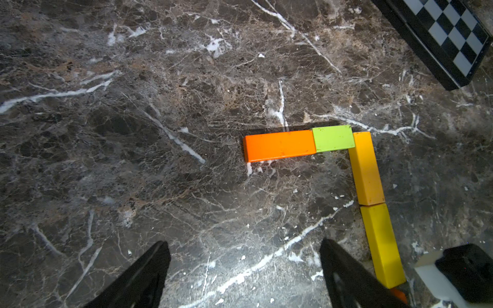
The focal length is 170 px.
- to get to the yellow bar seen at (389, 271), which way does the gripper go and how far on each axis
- Move 18.0 centimeters to the right, 13.2 centimeters down and 6.3 centimeters forward.
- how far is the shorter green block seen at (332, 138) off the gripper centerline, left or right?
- Maybe 11.8 centimeters to the right.
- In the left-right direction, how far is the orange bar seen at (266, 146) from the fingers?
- Close to 2.8 centimeters to the right.
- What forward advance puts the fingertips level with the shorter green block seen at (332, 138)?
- 14.4 centimeters or so.
